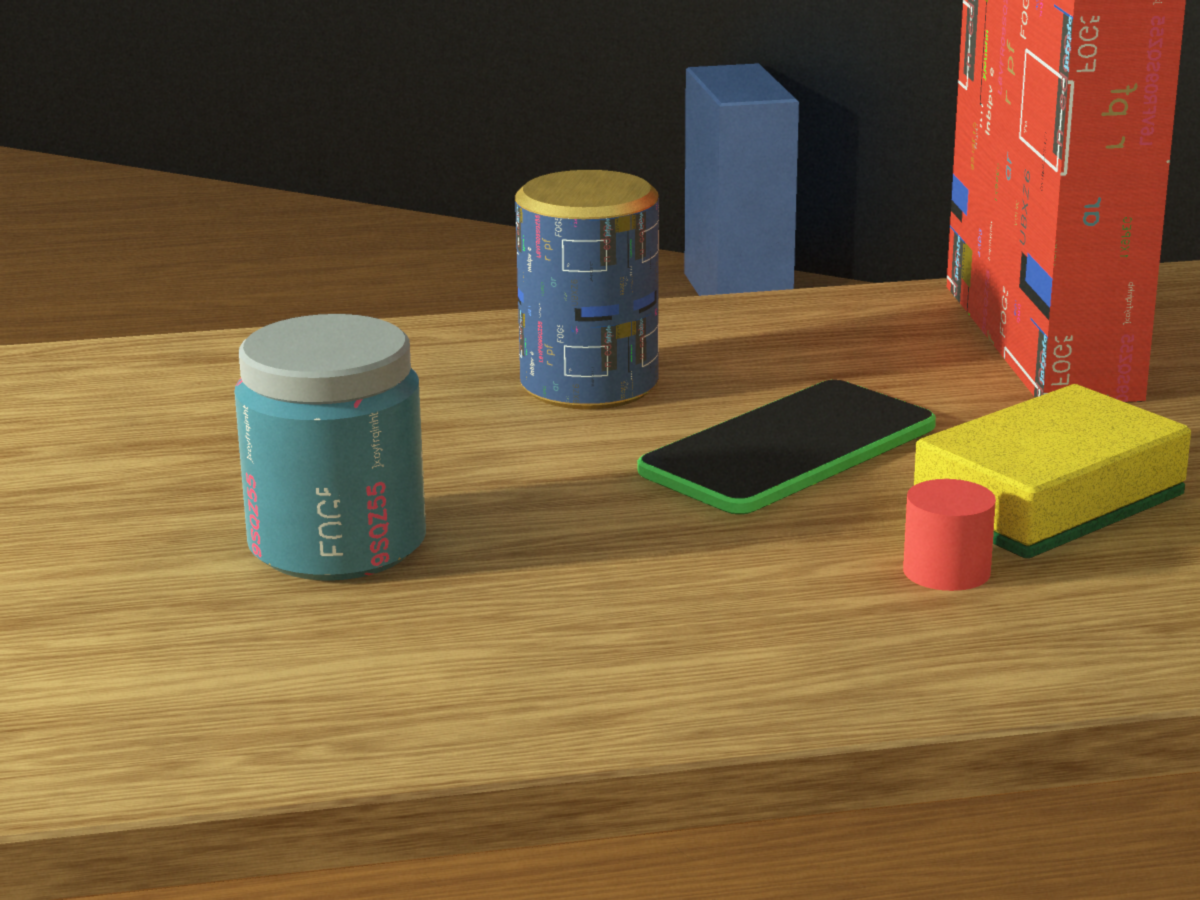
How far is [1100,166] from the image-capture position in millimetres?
1069

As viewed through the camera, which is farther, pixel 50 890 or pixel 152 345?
pixel 152 345

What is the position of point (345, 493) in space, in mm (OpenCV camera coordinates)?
(-110, 19, 925)

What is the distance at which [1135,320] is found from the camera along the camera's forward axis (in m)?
1.105

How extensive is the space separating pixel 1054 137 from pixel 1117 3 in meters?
0.074

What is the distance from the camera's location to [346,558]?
93.8 centimetres

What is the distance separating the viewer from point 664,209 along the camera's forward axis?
12.272 feet

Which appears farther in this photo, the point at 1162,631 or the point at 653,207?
the point at 653,207

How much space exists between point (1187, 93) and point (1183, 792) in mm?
1413

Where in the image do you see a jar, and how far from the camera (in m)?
(330, 446), 0.915 m

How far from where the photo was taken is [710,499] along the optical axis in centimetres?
101.0

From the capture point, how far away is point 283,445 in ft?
3.012

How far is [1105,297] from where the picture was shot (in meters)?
1.098

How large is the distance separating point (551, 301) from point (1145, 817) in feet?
4.141

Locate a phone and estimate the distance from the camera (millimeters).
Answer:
(785, 446), 1056 millimeters

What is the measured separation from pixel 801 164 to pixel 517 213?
2.535 m

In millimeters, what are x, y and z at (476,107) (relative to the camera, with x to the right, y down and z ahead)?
(-221, -613, 3846)

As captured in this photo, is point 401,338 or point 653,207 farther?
point 653,207

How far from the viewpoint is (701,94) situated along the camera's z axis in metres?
3.401
